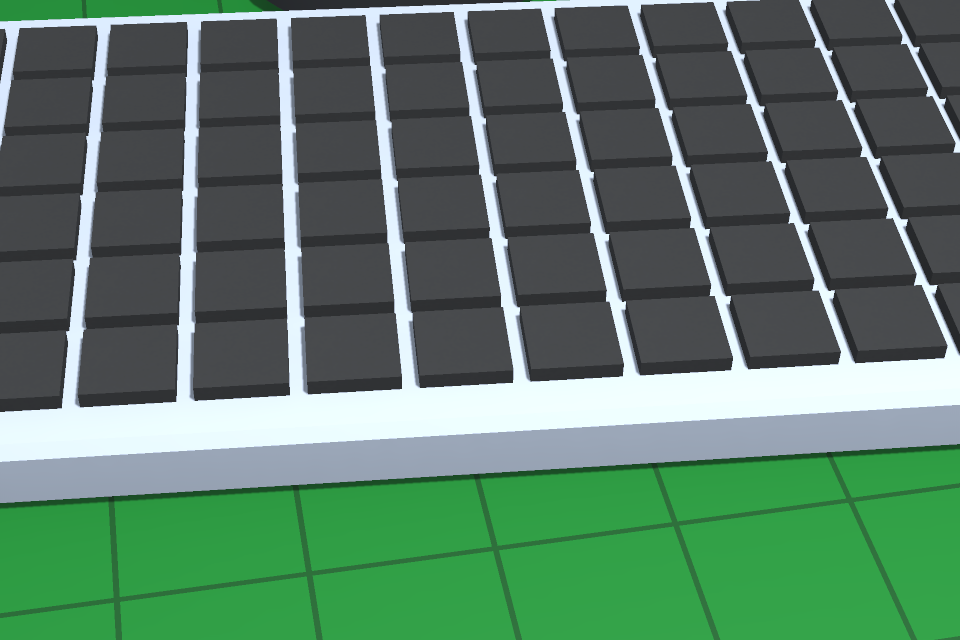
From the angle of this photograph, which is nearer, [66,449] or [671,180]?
[66,449]

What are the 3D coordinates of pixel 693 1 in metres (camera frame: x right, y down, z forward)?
(0.047, -0.071, 0.392)

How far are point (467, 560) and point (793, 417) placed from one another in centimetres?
6.1

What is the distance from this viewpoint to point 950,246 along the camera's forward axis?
32.7 cm

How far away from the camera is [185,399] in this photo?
0.298 metres

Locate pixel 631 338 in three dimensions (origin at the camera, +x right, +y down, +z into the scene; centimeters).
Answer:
(2.7, 0.3, 31.1)

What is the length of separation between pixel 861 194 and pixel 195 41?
0.470ft

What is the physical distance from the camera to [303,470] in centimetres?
29.8

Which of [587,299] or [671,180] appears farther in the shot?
[671,180]

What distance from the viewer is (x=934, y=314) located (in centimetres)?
31.8

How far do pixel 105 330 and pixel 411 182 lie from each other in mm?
67

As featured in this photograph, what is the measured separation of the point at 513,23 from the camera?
0.379 metres

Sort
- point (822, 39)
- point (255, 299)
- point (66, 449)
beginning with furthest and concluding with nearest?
1. point (822, 39)
2. point (255, 299)
3. point (66, 449)

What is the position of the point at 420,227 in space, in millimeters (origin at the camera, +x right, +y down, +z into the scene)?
(-11, -17, 328)

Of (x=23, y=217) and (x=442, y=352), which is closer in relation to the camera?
(x=442, y=352)

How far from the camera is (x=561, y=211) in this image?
33.2 centimetres

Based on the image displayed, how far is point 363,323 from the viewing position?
1.012 ft

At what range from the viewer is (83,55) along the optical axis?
1.203 feet

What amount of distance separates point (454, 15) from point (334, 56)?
3.3 cm

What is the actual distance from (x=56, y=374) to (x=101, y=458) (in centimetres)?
1.7

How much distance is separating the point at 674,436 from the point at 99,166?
0.403ft

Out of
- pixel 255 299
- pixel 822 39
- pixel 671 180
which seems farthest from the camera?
pixel 822 39

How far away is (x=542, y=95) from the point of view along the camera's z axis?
360 mm
